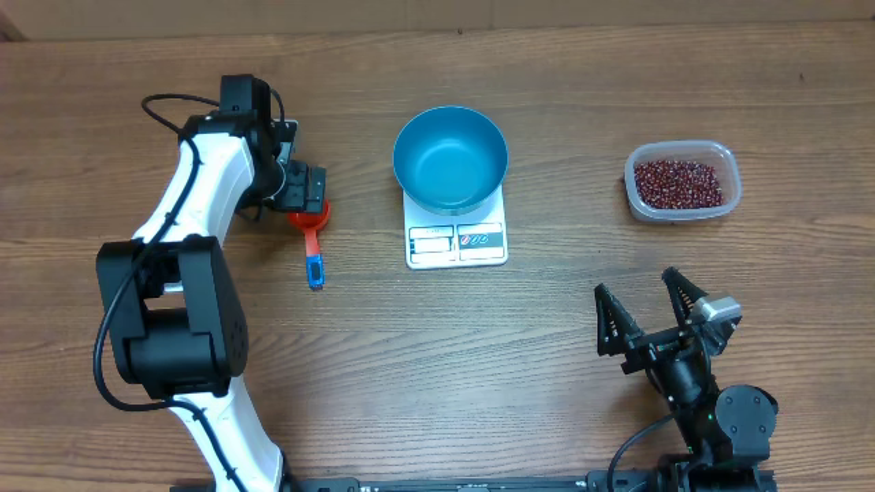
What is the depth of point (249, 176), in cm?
65.3
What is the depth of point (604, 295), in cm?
71.7
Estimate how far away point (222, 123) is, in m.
0.656
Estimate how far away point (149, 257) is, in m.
0.510
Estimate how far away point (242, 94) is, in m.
0.730
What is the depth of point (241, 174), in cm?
63.4
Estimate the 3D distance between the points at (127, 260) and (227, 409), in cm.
16.4
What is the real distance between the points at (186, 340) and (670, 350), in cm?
48.7
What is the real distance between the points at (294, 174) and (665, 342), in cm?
50.9
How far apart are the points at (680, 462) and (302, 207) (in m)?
0.547
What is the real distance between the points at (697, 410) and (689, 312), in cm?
15.9
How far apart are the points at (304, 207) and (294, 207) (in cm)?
1.4
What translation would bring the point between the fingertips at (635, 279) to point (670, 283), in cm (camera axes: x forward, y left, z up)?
1.5, -4.8, -0.6
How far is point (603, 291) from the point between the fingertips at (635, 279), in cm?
5.3
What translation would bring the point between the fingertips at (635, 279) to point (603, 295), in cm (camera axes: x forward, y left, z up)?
-2.5, 4.4, -1.8
